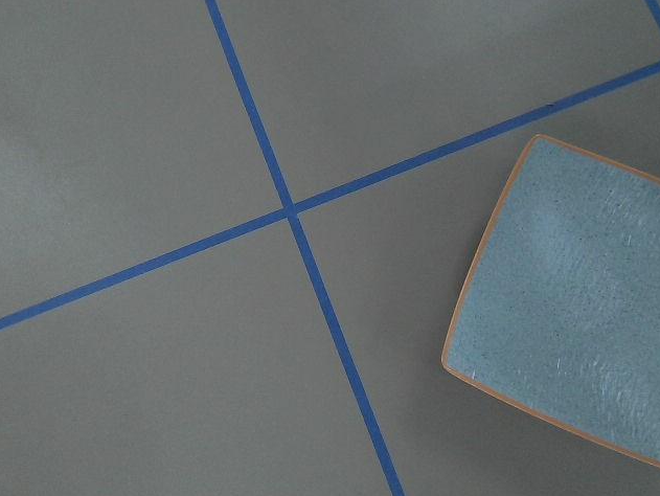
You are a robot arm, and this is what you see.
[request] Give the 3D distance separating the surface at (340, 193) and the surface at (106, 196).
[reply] 23.0 cm.
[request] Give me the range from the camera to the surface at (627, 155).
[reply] 45.1 cm.
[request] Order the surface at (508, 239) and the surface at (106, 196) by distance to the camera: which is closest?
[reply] The surface at (508, 239).
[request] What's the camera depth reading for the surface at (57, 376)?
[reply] 45.6 cm.
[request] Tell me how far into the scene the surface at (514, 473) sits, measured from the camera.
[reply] 41.9 cm.
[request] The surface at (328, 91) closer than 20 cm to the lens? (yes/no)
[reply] No.
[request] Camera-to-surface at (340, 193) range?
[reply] 46.5 cm.
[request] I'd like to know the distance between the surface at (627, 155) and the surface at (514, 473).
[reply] 30.7 cm.
